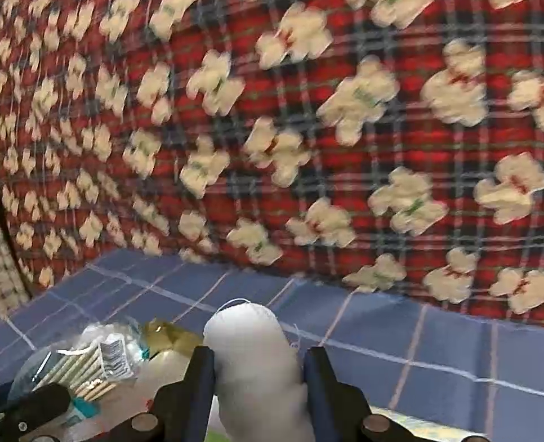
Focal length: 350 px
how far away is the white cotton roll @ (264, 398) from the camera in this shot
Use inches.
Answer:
4.0
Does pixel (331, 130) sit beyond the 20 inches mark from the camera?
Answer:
no
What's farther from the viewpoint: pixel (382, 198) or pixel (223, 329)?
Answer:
pixel (382, 198)
